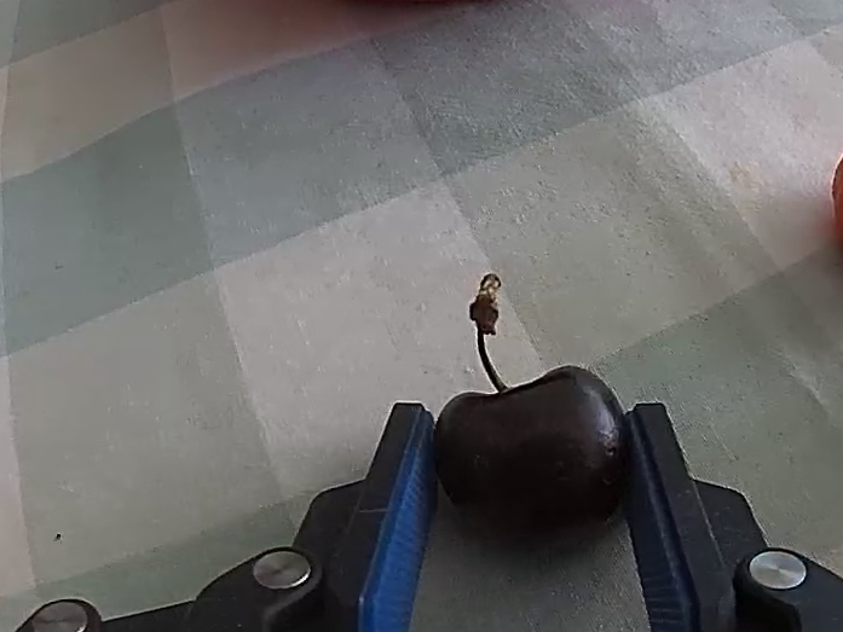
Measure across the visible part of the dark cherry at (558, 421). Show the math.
Real size ~ 2.6 cm
Endpoints: (464, 394), (626, 441)
Size in the image = sqrt((626 - 464)**2 + (441 - 394)**2) = 169 px
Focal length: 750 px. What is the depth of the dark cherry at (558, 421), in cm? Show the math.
Distance from the camera = focal length * real size / size in the image = 750 * 2.6 / 169 = 11.5 cm
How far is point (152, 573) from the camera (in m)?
0.112
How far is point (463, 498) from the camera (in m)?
0.109
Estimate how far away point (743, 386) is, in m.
0.135
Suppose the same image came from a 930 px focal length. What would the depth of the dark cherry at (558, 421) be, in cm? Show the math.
Distance from the camera = focal length * real size / size in the image = 930 * 2.6 / 169 = 14.3 cm
